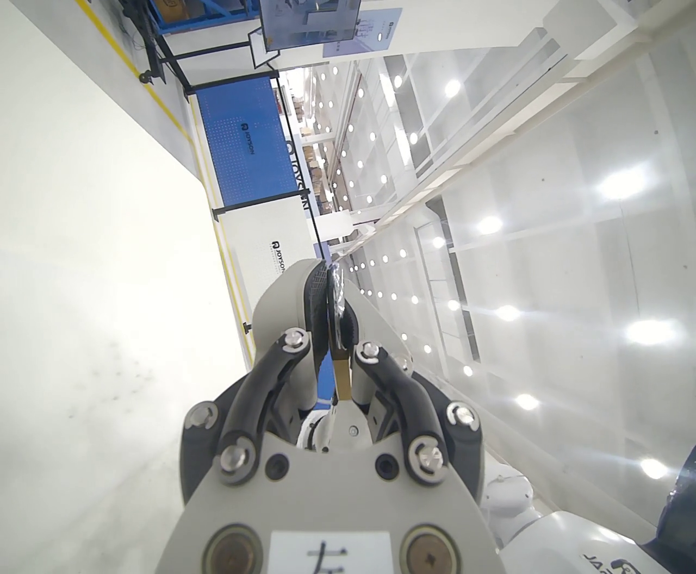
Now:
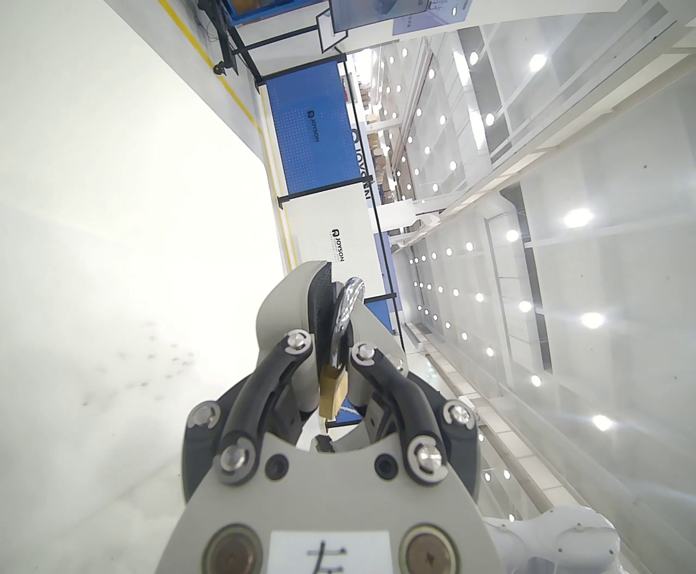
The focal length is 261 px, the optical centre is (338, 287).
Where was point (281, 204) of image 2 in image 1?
[217, 216]
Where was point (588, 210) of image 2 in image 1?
[498, 218]
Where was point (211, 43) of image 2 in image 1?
[137, 51]
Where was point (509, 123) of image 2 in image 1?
[430, 142]
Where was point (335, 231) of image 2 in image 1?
[275, 243]
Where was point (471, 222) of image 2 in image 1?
[402, 230]
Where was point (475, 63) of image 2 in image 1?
[399, 86]
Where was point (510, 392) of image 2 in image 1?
[447, 383]
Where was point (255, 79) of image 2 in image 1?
[184, 88]
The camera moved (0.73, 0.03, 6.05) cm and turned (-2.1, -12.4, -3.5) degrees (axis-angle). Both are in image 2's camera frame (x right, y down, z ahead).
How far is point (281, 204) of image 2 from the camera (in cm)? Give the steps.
In image 1: (217, 216)
Lens distortion: small
Without the rotation = (217, 216) rotated by (2.1, 12.4, 3.5) degrees = (284, 206)
Parallax in x = 284 − 281 = 3 px, too small to triangulate
Estimated depth ≈ 268.3 cm
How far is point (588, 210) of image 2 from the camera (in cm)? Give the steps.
In image 1: (498, 218)
Lens distortion: too large to triangulate
Estimated depth ≈ 375.6 cm
